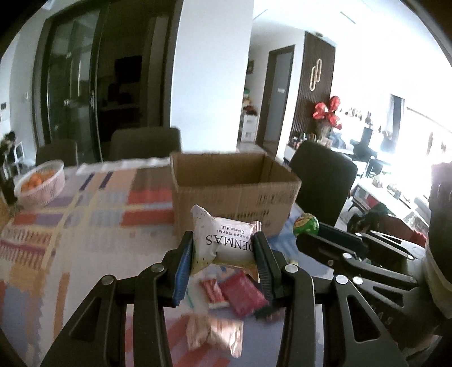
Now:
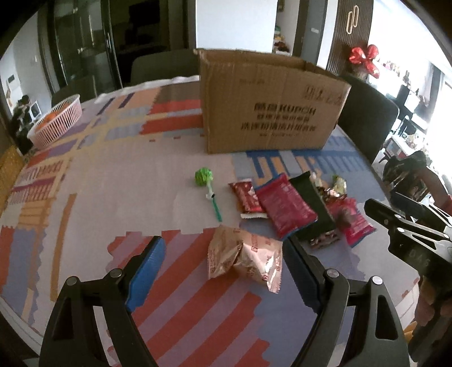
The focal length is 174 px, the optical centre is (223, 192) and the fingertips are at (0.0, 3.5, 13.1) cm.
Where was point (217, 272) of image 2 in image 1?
[195, 345]
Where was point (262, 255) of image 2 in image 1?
[225, 334]
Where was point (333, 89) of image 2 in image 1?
[283, 192]
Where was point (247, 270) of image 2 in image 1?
[216, 344]
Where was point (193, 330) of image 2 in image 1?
out of view
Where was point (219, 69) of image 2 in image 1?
[186, 196]
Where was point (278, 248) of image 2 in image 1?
[239, 326]
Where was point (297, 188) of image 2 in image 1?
[253, 280]
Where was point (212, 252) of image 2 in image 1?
[189, 332]
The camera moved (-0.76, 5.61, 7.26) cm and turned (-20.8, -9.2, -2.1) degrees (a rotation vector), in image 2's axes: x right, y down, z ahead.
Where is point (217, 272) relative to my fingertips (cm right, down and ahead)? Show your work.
Same point in image 1: (195, 345)
Lens distortion: too large to triangulate
Estimated depth: about 15.5 cm
Right of the camera: about -0.6 cm
Down from the camera: about 7.7 cm
From the fingertips = (right, down, depth) - fingertips = (-0.6, 7.7, 15.5) - (0.0, 3.5, 13.1) = (-0.6, 4.2, 2.4) cm
Is that point where the fingertips would close? no
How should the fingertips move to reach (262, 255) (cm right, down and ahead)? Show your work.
Same point in image 1: (225, 334)
Lens distortion: too large to triangulate
Estimated depth: about 15.5 cm
Right of the camera: about 3.6 cm
Down from the camera: about 6.1 cm
From the fingertips = (right, down, depth) - fingertips = (3.6, 6.1, 15.5) - (0.0, 3.5, 13.1) = (3.6, 2.6, 2.4) cm
Is that point where the fingertips would close? no
